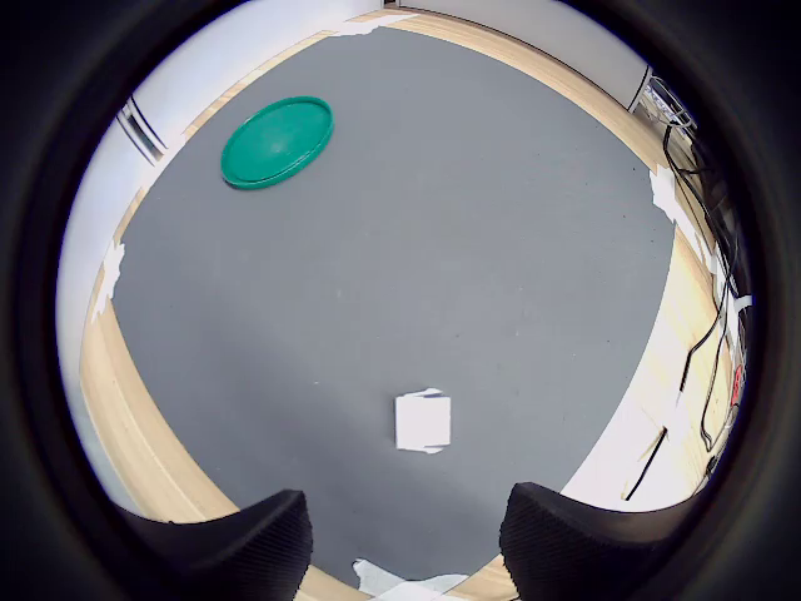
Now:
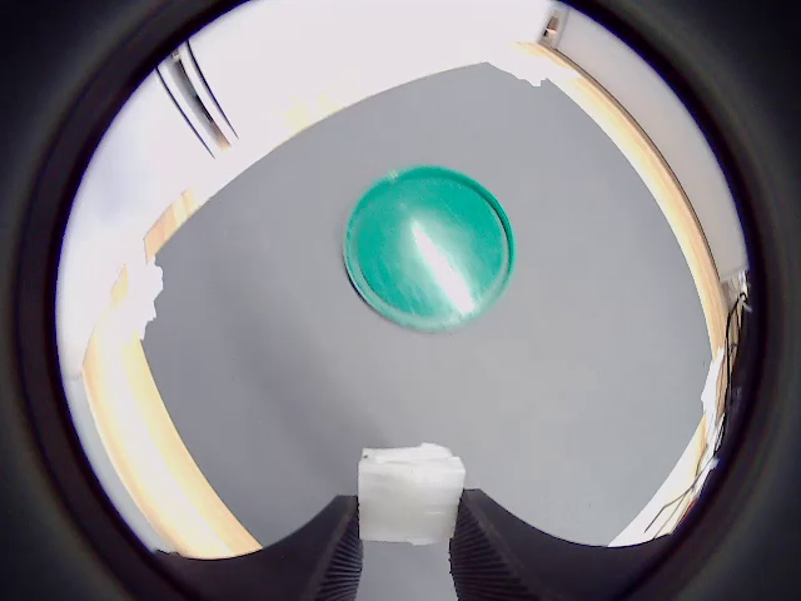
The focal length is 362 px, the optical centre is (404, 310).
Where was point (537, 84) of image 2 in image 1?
[369, 32]
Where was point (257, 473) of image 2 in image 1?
[178, 358]
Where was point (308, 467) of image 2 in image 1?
[208, 330]
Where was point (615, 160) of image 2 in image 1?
[441, 49]
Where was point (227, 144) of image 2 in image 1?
[161, 155]
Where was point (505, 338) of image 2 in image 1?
[337, 172]
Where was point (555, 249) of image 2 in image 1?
[374, 110]
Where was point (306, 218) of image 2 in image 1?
[203, 167]
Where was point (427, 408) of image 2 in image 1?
[283, 241]
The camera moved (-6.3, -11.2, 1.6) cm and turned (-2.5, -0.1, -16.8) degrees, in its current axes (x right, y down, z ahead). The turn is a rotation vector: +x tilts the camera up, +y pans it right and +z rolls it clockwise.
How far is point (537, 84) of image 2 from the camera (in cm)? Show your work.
In image 1: (369, 32)
Lens distortion: too large to triangulate
Depth ≈ 20.8 cm
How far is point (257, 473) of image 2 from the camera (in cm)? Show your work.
In image 1: (178, 358)
Lens distortion: too large to triangulate
Depth ≈ 16.0 cm
